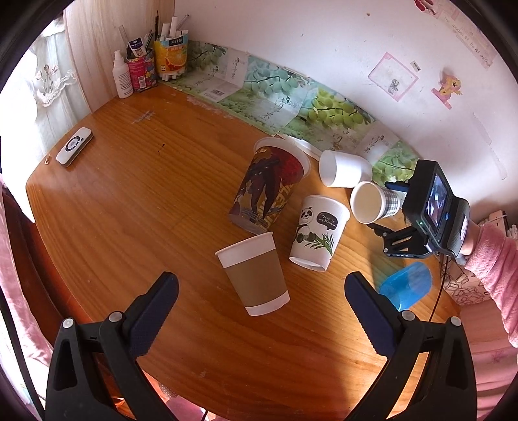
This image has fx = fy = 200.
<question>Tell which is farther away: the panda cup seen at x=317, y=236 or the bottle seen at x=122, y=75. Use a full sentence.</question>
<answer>Of the two, the panda cup seen at x=317, y=236 and the bottle seen at x=122, y=75, the farther is the bottle.</answer>
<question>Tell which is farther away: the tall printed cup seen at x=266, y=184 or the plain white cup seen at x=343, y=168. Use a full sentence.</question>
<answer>Of the two, the tall printed cup seen at x=266, y=184 and the plain white cup seen at x=343, y=168, the farther is the plain white cup.</answer>
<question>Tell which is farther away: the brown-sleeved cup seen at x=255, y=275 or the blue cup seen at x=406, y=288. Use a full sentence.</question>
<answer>Of the two, the brown-sleeved cup seen at x=255, y=275 and the blue cup seen at x=406, y=288, the farther is the blue cup.</answer>
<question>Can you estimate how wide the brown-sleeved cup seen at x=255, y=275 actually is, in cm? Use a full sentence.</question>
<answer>In reality, the brown-sleeved cup seen at x=255, y=275 is 5.7 centimetres wide.</answer>
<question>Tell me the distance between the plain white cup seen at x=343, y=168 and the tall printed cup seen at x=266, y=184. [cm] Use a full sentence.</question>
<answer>The distance separating the plain white cup seen at x=343, y=168 and the tall printed cup seen at x=266, y=184 is roughly 14.4 centimetres.</answer>
